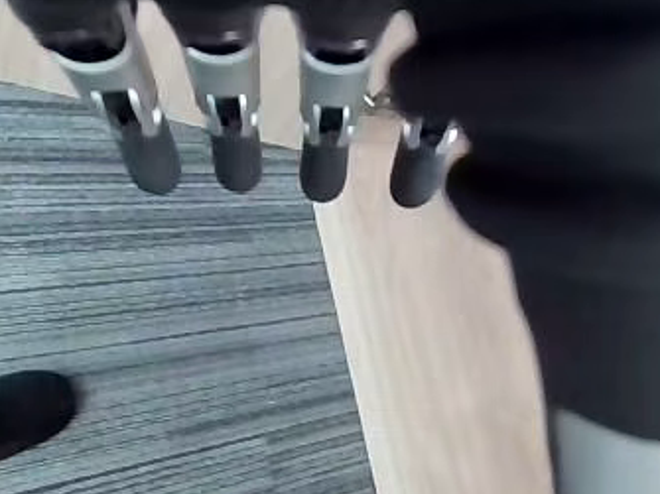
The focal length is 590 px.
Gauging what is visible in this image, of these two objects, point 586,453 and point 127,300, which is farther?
point 127,300

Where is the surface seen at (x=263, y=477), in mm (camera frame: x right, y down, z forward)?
(-69, 236, 591)

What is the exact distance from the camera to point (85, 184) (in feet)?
1.971

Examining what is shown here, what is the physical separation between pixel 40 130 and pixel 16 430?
0.944ft

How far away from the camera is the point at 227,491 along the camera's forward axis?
0.570m

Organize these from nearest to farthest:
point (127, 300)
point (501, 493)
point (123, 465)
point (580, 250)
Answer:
point (580, 250)
point (123, 465)
point (127, 300)
point (501, 493)

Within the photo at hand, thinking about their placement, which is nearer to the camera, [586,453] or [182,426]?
[586,453]

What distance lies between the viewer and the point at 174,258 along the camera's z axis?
2.025 ft

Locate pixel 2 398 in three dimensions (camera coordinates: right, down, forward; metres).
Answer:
(-0.278, 0.129, 0.497)

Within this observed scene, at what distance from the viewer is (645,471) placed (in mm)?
61

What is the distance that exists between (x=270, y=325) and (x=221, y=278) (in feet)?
0.242

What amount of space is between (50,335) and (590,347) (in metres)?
0.566

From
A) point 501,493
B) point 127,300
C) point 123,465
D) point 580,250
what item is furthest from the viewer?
point 501,493

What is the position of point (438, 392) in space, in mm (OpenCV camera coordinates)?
(120, 161, 645)

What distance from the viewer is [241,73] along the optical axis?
0.441ft

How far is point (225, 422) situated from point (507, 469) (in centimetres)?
32.2

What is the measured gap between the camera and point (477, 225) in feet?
0.214

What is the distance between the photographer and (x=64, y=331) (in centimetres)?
55.0

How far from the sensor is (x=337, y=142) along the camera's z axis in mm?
138

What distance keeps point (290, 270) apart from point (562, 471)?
61.0cm

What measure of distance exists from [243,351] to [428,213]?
273 mm

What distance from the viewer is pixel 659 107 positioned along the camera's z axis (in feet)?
0.153
